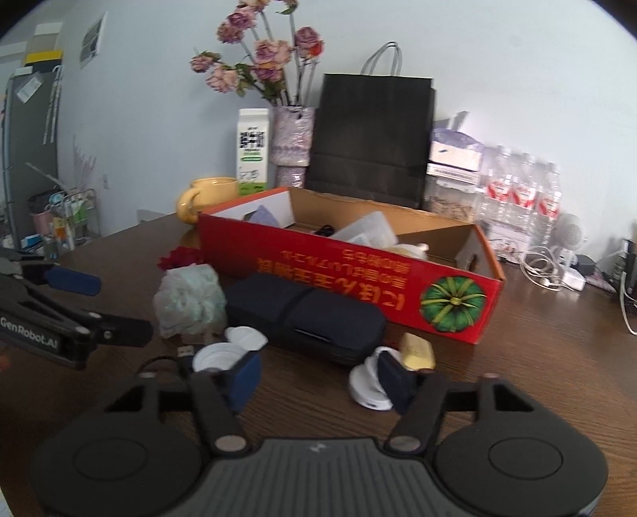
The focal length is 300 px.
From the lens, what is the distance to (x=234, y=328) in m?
0.227

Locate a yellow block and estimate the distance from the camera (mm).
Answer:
[416,350], 200 mm

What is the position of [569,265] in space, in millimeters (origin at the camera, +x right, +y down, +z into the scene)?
(566, -49, 494)

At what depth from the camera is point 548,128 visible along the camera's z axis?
44.2 centimetres

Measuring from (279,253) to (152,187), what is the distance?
112.1 cm

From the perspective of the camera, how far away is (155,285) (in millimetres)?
304

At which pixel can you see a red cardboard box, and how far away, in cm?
[350, 286], 27.9 cm

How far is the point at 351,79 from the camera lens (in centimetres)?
52.6

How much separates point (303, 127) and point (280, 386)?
0.595 metres

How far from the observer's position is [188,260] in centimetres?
30.0

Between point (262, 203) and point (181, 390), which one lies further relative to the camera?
point (262, 203)

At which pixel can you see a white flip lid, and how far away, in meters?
(217,356), 0.176 meters

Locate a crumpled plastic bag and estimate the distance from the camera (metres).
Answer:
(189,298), 0.215 metres

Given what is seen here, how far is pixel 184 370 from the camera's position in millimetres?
189

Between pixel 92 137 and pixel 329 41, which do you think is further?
pixel 92 137

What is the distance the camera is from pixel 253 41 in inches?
25.10

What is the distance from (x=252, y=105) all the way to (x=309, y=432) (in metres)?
0.876

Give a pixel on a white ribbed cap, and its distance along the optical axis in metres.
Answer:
[366, 392], 0.187 metres

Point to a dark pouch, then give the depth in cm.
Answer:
(307, 314), 22.9 cm

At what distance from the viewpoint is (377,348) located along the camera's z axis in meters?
0.208

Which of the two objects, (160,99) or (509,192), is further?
(160,99)

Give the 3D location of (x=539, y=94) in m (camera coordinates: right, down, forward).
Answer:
(0.495, -0.435, 0.417)

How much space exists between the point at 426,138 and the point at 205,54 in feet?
1.956
